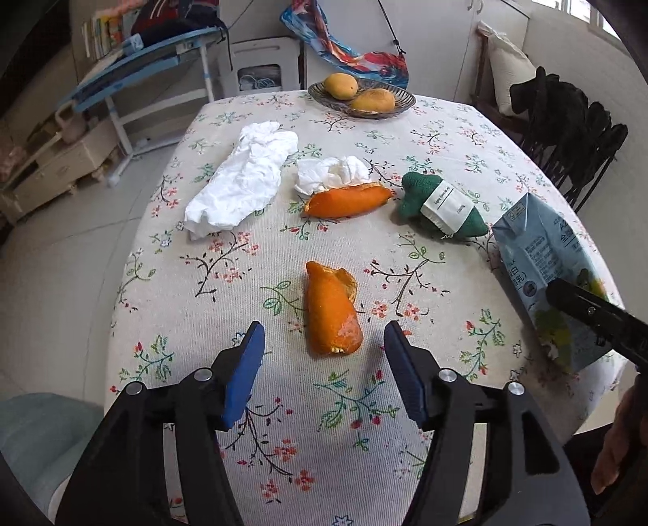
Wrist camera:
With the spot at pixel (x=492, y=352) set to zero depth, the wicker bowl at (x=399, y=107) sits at 15.0 cm.
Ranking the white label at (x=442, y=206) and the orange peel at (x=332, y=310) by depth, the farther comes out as the white label.
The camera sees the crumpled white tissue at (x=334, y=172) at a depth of 17.2 cm.
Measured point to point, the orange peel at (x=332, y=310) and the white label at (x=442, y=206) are 10.3 cm apart.
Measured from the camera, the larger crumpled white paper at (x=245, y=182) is 15.9 cm away.
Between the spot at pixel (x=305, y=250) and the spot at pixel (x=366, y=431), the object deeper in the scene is the spot at pixel (x=305, y=250).
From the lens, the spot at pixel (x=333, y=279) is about 12.4 cm away.
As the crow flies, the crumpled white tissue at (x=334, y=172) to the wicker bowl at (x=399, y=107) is 18.8 cm.
